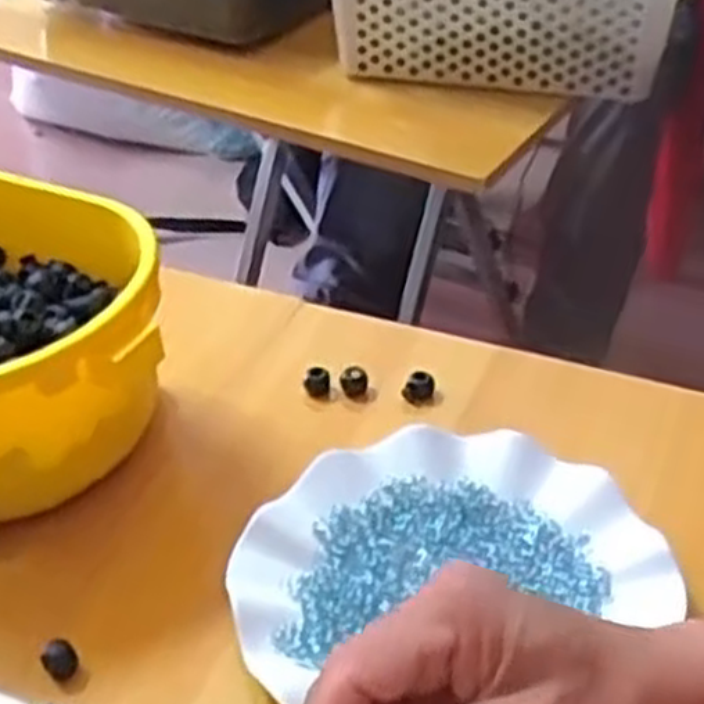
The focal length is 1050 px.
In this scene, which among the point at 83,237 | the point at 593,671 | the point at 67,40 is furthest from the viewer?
the point at 67,40

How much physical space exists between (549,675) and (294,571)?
0.183 meters

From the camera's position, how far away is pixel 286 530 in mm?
478

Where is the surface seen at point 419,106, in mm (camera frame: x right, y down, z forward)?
(58, -210, 905)

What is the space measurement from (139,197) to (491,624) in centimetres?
176.9

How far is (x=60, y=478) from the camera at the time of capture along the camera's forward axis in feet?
1.633

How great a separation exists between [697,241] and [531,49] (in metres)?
0.799

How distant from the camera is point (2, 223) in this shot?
1.934 ft

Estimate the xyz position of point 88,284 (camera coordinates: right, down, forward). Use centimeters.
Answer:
(-13.6, -3.4, 55.7)

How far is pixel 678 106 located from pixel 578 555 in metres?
1.131

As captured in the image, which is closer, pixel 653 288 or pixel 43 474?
pixel 43 474

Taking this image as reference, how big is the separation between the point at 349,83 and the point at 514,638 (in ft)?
2.322

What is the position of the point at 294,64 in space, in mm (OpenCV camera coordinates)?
(-52, -264, 982)

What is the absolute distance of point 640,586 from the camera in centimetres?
44.5

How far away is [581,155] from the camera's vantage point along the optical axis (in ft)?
4.092

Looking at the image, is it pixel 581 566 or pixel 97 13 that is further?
pixel 97 13

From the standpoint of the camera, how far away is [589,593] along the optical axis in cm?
45.4

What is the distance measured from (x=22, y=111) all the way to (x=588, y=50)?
1420 mm

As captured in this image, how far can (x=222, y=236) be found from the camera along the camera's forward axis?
1.691m

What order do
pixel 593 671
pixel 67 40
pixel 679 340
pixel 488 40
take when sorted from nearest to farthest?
pixel 593 671
pixel 488 40
pixel 67 40
pixel 679 340

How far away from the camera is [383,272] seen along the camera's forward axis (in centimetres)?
125.0

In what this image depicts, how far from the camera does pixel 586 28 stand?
0.859 m

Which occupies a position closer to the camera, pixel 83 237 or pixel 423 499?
pixel 423 499
